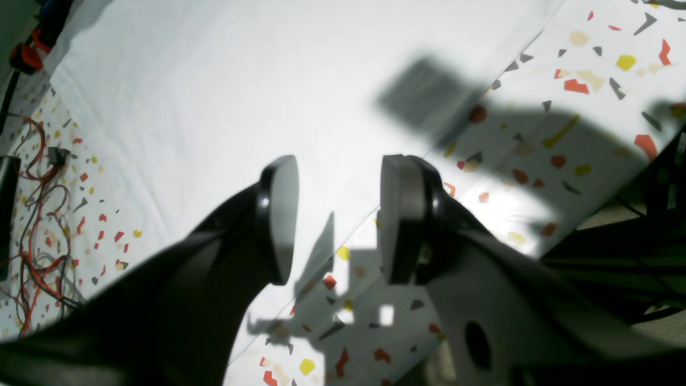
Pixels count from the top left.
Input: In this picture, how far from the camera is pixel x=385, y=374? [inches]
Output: The camera is 8.1 inches from pixel x=385, y=374.
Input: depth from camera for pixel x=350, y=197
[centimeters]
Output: 24.0 centimeters or so.
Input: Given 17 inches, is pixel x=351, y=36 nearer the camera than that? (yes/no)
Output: Yes
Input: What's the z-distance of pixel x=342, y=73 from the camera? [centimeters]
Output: 26.4 centimeters from the camera.
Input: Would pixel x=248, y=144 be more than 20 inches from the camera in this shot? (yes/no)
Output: No
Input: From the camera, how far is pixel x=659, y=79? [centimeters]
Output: The camera is 17.8 centimeters from pixel x=659, y=79.
